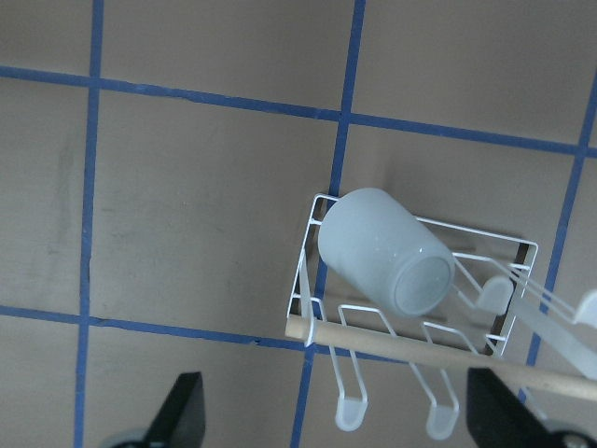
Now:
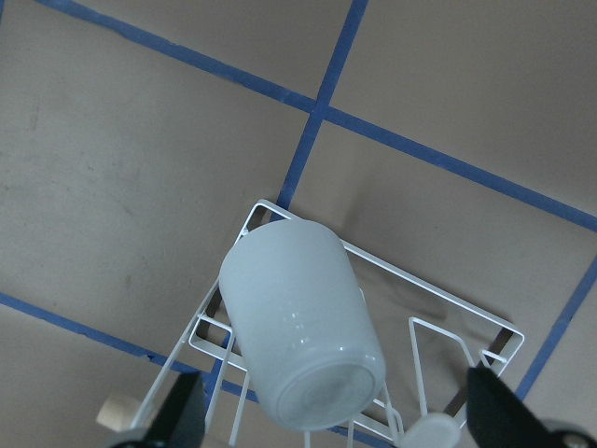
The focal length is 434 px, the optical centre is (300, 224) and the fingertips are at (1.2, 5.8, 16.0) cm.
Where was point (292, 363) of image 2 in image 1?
[394, 268]
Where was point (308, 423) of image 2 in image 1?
[416, 308]
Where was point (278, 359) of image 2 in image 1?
[384, 270]
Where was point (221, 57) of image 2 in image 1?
[266, 98]
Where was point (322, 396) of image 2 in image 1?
[420, 285]
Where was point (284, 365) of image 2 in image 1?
[390, 271]
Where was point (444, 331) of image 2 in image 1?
[478, 257]
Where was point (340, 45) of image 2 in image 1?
[348, 67]
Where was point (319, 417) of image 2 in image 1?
[421, 302]
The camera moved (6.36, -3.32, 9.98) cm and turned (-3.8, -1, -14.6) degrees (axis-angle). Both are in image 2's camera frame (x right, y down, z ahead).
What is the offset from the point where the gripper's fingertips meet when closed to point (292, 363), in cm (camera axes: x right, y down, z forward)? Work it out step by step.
Same point in image 1: (394, 268)
Lens distortion: small
Corrected for the turn = (394, 268) rotated by (3.8, 1, 14.6) degrees = (391, 263)
Shift in y = 263 - 363 = -100 px
Pixels from centre = 263 - 224 = 39 px
Depth = (focal length · move down - pixels from centre · move ahead) / shift = (434 · (-3.32) - 39 · 9.98) / (-100) = (-1440.88 - 389.22) / (-100) = -1830.1 / (-100) = 18.3 cm
Right of the camera = (x - centre x) · depth / focal length = (292 - 300) · 18.3 / 434 = -0.3 cm
Down from the camera = (y - centre y) · depth / focal length = (363 - 224) · 18.3 / 434 = 5.9 cm
Offset = (right, down, depth) - fingertips = (-0.3, 5.9, 18.3) - (1.2, 5.8, 16.0) = (-1.5, 0.1, 2.3) cm
Between the fingers? no
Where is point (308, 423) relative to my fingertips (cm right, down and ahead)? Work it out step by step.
Same point in image 1: (416, 308)
Lens distortion: small
Corrected for the turn = (416, 308) rotated by (3.8, 1, 14.6) degrees = (401, 306)
Shift in y = 306 - 423 = -117 px
Pixels from centre = 306 - 224 = 82 px
Depth = (focal length · move down - pixels from centre · move ahead) / shift = (434 · (-3.32) - 82 · 9.98) / (-117) = (-1440.88 - 818.36) / (-117) = -2259.24 / (-117) = 19.3 cm
Right of the camera = (x - centre x) · depth / focal length = (308 - 300) · 19.3 / 434 = 0.4 cm
Down from the camera = (y - centre y) · depth / focal length = (423 - 224) · 19.3 / 434 = 8.8 cm
Offset = (right, down, depth) - fingertips = (0.4, 8.8, 19.3) - (1.2, 5.8, 16.0) = (-0.8, 3.0, 3.3) cm
Between the fingers? no
